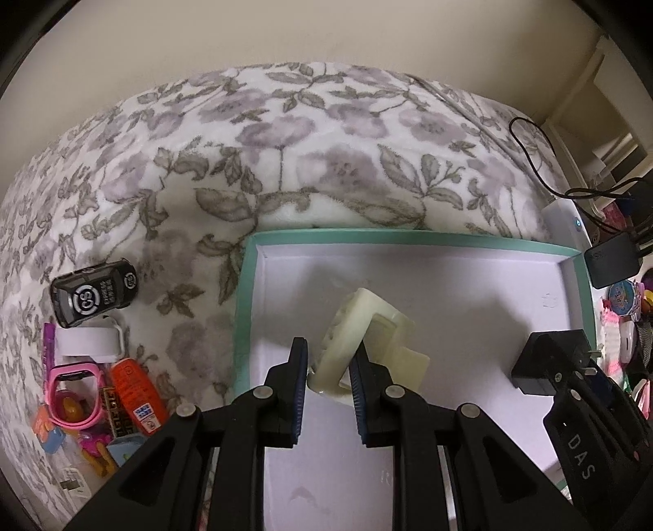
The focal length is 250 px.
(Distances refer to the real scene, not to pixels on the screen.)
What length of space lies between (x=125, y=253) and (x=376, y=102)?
0.279m

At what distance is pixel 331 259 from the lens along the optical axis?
0.515 ft

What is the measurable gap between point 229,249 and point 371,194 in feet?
0.357

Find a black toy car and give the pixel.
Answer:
[93,291]

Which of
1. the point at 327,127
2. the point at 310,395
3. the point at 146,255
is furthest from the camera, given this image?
the point at 327,127

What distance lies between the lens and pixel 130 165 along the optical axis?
0.183 meters

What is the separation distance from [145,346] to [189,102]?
272mm

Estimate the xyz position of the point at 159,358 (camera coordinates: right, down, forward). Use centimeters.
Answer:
(-11.4, 5.3, 13.9)

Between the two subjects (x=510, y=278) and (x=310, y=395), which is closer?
(x=310, y=395)

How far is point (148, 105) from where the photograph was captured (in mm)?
215

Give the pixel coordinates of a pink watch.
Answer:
(75, 392)

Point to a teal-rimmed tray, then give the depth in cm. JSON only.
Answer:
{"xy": [408, 237], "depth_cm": 14.2}

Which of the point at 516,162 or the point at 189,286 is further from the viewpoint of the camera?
the point at 516,162

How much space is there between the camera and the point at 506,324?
15.3 centimetres

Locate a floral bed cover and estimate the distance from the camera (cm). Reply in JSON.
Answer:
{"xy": [285, 143], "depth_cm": 18.9}

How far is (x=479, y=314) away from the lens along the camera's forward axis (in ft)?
0.507

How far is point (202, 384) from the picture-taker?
0.137 m

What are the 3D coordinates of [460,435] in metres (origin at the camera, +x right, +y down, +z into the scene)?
(0.041, 0.046, 0.057)

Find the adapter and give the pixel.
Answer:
[534, 384]

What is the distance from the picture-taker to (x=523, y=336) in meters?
0.151

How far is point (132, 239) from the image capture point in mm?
160

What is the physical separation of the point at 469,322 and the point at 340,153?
16.3cm
